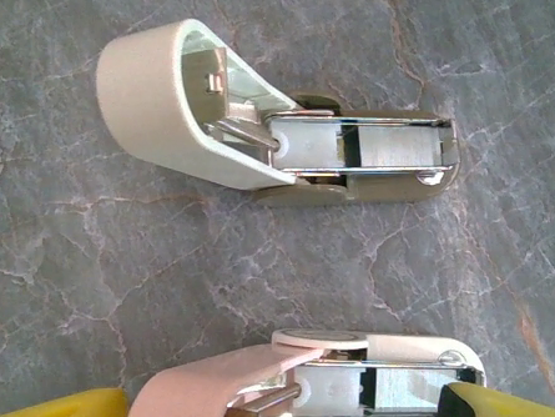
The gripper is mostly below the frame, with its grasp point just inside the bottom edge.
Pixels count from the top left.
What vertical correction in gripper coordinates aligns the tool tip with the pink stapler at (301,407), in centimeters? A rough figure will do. It's 2 cm down.
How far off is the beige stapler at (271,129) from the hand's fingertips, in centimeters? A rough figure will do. 7 cm, roughly.
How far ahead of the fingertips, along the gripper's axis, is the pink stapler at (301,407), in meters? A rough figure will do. Roughly 0.02 m.
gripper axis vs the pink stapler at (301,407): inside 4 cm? yes
